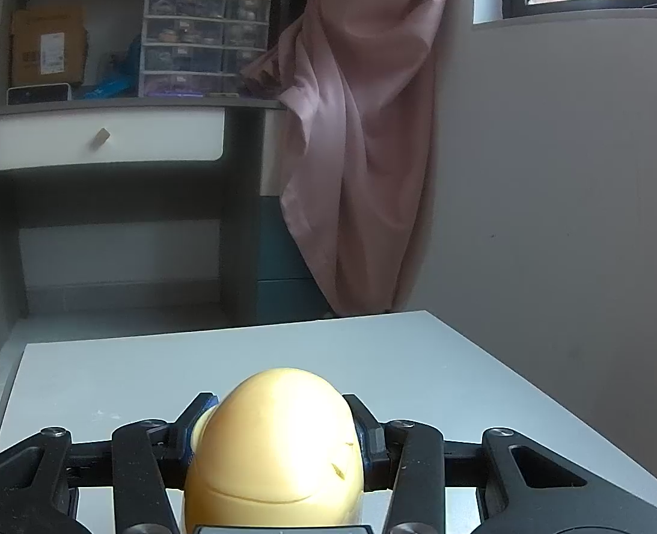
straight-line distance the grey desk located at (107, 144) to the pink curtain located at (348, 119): 61 centimeters
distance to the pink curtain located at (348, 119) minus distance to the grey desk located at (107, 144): 16 centimeters
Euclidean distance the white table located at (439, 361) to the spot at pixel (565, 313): 53 centimeters
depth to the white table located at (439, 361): 42 centimeters
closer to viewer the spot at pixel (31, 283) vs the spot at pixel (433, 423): the spot at pixel (433, 423)
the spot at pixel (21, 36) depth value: 109 centimeters
